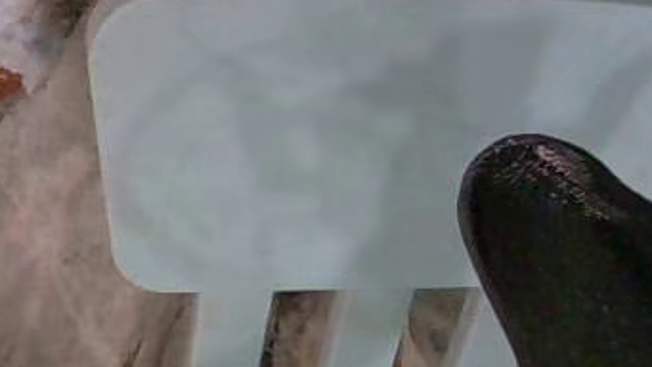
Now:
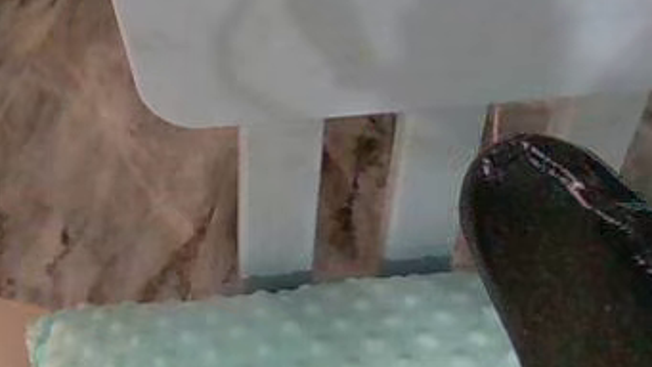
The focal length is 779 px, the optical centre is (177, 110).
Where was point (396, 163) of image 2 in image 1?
[332, 334]
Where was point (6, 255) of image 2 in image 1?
out of view
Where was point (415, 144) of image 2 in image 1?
[351, 319]
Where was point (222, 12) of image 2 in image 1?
[199, 195]
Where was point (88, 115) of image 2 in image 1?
[24, 239]
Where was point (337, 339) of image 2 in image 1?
out of view
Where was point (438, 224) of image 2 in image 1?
out of view
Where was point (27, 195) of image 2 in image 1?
out of view
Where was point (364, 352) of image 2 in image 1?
out of view
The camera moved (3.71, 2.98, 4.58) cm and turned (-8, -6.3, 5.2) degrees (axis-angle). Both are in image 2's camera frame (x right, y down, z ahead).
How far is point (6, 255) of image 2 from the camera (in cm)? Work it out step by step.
In image 1: out of view, so can't triangulate
Depth ≈ 88.9 cm
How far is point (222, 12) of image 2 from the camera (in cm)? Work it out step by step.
In image 1: (199, 195)
Lens distortion: small
Corrected for the turn = (199, 195) rotated by (8, 6.3, -5.2) degrees = (288, 80)
Shift in y = 80 - 12 = 68 px
Pixels from centre = 80 - 110 = -30 px
Depth = (focal length × move down - pixels from centre × move ahead) / shift = (779 × 2.98 - (-30) × 4.58) / 68 = (2321.42 - (-137.4)) / 68 = 2458.82 / 68 = 36.2 cm
